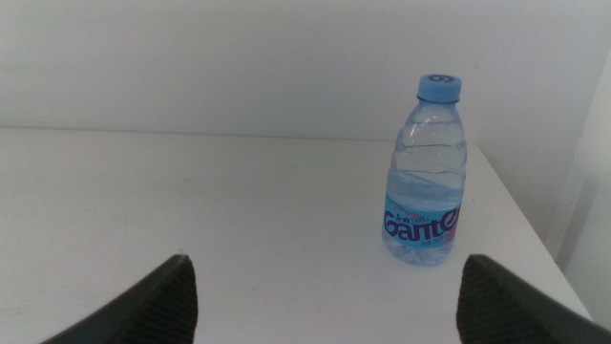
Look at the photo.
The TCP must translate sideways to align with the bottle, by ninety-two millimetres right.
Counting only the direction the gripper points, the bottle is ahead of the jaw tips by two hundred thirty millimetres.
